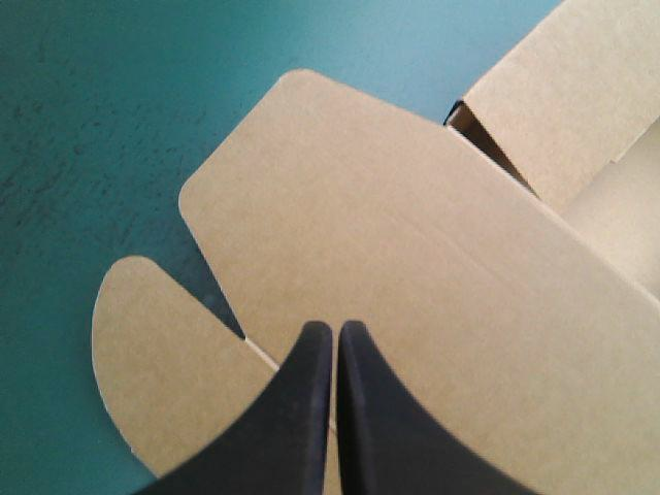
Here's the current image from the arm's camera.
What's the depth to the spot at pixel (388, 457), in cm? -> 6.8 cm
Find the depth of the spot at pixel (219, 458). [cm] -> 6.7 cm
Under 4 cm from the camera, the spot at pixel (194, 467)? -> no
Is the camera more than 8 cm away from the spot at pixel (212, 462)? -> no
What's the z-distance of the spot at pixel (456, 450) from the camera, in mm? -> 72 mm
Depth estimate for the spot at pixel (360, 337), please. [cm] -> 11.0 cm
